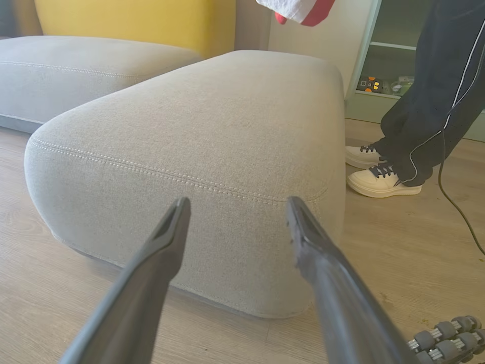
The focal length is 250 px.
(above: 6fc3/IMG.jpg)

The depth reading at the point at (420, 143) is 76 centimeters.
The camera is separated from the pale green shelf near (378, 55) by 140 centimeters.
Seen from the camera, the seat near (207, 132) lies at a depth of 40 centimeters.
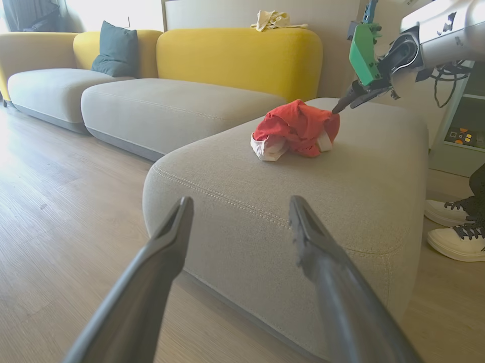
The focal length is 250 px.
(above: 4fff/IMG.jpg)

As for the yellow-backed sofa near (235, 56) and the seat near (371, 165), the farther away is the yellow-backed sofa.
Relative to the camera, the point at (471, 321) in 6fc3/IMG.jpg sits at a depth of 34 centimeters.
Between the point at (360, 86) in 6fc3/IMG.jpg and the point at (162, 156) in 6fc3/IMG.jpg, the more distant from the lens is the point at (360, 86) in 6fc3/IMG.jpg.
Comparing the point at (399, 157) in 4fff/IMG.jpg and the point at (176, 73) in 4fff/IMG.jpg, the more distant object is the point at (176, 73) in 4fff/IMG.jpg.
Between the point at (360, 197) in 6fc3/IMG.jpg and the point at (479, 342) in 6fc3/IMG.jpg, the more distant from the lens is the point at (360, 197) in 6fc3/IMG.jpg.
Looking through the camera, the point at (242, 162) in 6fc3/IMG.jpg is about 36 centimeters away.
